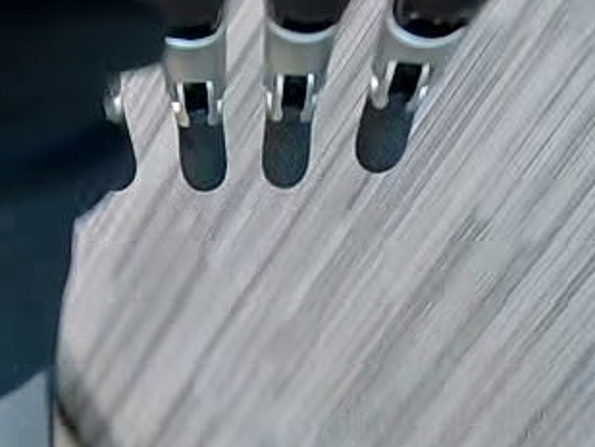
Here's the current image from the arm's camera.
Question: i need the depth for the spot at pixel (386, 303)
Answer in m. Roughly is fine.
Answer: 0.74 m

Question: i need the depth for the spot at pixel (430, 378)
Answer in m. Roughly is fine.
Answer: 0.69 m

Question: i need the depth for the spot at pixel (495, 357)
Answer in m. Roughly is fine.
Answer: 0.67 m

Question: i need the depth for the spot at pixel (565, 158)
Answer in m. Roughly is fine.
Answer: 0.70 m

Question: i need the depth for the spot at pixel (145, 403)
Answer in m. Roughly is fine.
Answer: 0.87 m

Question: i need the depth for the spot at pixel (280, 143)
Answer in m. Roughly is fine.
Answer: 0.20 m

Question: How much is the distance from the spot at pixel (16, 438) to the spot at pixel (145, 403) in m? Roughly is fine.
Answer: 0.83 m

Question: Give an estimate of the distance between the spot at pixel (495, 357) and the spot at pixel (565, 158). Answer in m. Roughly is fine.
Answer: 0.21 m

